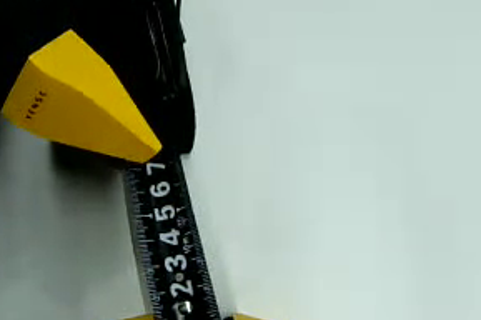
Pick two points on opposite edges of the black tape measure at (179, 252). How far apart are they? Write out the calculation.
Real size ~ 2.2 cm
Endpoints: (139, 263), (202, 247)
Apparent size = sqrt((202 - 139)**2 + (263 - 247)**2) = 65 px
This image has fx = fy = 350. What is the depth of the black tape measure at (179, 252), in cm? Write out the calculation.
Depth = focal length * real size / apparent size = 350 * 2.2 / 65 = 11.8 cm
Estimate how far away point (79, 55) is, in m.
0.099
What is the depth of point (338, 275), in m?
0.126
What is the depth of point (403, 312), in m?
0.116
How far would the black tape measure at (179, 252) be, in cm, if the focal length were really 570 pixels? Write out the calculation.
Depth = focal length * real size / apparent size = 570 * 2.2 / 65 = 19.3 cm
